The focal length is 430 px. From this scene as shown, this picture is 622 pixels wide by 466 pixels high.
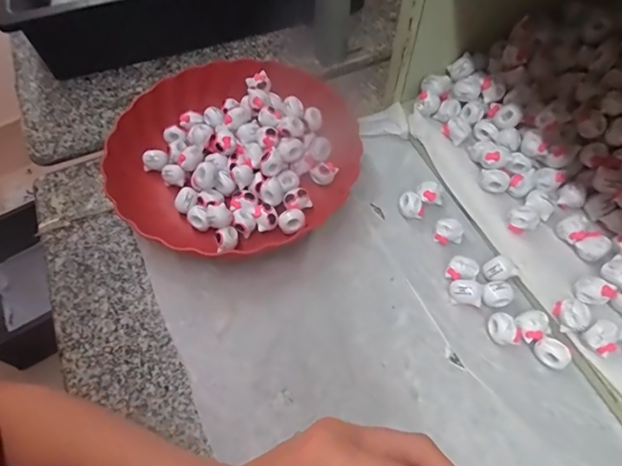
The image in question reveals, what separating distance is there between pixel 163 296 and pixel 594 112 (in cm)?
42.6

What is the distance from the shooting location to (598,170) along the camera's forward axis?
407 millimetres

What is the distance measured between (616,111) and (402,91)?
19.4 cm

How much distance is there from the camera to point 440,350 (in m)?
0.362

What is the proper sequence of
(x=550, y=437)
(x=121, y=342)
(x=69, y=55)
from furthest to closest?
(x=69, y=55)
(x=121, y=342)
(x=550, y=437)

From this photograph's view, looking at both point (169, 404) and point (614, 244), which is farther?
point (614, 244)

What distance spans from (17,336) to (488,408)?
3.417 feet

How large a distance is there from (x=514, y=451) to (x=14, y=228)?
1.348m

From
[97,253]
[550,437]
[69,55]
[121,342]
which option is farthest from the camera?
[69,55]

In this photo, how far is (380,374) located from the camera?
0.352m

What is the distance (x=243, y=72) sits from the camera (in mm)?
486

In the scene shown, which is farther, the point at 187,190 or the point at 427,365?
the point at 187,190

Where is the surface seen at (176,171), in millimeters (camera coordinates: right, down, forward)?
(-139, -63, 436)

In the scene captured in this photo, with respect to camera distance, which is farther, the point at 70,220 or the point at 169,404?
the point at 70,220

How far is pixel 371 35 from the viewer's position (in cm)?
57.4

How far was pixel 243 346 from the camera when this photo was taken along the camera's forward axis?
1.184 ft

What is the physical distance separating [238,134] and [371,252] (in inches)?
7.35

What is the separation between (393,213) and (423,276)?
73 millimetres

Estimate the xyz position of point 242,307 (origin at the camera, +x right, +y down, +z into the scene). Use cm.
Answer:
(-6.3, 6.8, 38.2)

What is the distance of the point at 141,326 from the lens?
1.218 ft

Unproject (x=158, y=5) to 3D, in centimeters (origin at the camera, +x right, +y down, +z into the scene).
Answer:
(-18.0, -26.6, 50.3)

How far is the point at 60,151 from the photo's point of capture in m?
0.476

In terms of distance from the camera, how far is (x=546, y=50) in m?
0.452
